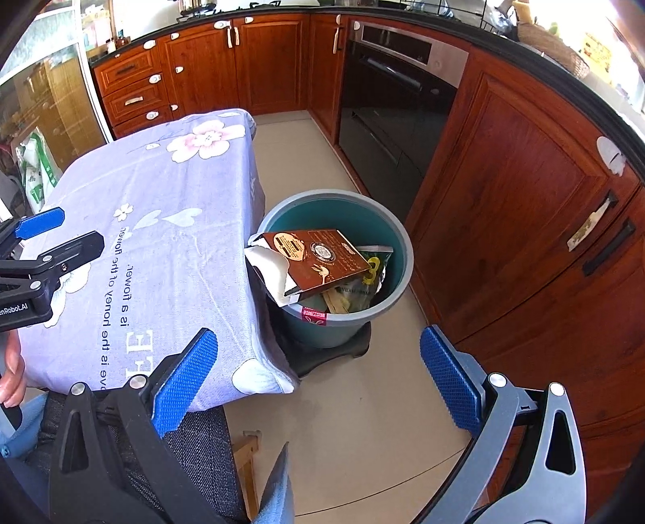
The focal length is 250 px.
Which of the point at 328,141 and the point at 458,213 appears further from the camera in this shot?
the point at 328,141

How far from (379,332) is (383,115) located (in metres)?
0.657

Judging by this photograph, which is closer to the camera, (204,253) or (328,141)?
(204,253)

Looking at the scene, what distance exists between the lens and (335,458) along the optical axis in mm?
511

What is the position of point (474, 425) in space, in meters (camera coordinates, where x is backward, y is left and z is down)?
(-0.053, -0.049, 0.052)

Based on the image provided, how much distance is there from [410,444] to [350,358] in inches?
13.06

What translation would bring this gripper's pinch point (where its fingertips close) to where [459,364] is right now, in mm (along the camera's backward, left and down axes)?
(54, -51, 2)

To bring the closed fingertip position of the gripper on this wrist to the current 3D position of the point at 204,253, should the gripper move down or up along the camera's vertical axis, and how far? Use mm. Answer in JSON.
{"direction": "up", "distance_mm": 44}

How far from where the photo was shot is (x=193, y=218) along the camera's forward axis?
299mm

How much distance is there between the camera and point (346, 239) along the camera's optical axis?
443mm

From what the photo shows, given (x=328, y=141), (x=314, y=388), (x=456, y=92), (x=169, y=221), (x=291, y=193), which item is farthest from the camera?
(x=328, y=141)

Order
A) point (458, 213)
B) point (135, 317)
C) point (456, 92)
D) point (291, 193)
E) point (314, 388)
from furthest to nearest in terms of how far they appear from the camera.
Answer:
point (291, 193) → point (314, 388) → point (458, 213) → point (456, 92) → point (135, 317)

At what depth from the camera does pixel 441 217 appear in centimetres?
52.2

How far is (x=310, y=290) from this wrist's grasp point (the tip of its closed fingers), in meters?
0.169

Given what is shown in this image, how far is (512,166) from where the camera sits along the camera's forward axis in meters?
0.294

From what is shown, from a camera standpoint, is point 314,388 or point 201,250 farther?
point 314,388

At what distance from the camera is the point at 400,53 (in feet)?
1.447

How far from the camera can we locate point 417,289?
0.692 metres

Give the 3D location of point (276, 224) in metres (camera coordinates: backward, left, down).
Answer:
(-0.393, 0.070, -0.056)

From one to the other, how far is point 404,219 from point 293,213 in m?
0.410

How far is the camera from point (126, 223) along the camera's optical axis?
290 millimetres

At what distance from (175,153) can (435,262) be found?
0.644 m

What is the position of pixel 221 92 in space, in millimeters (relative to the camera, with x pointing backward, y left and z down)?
(-1080, 555, -936)

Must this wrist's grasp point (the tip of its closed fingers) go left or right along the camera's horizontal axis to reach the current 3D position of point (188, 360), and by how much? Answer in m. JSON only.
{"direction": "left", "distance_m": 0.053}

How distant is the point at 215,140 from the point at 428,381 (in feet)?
2.725

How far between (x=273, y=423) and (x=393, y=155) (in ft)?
2.705

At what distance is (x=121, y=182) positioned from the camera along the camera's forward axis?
34.2cm
